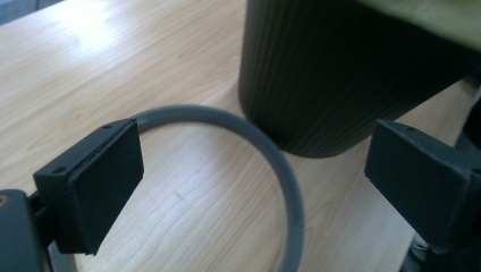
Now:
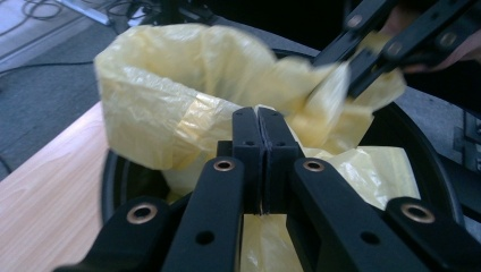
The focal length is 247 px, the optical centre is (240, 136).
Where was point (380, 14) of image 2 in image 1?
moved
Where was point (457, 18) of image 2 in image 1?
moved
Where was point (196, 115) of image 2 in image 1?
out of view
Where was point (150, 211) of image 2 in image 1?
on the gripper
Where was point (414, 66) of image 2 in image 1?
moved
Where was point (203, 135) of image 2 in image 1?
out of view
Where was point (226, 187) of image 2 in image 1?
on the gripper
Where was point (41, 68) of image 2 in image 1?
out of view
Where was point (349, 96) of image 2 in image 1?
out of view
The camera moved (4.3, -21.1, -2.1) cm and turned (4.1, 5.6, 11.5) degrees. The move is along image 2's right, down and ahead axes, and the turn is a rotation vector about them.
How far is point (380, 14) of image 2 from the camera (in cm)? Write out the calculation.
Match in image 1: it moved, so can't triangulate
Depth ≈ 14.9 cm
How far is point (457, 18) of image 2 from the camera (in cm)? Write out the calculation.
Match in image 1: it moved, so can't triangulate
Depth ≈ 12.5 cm
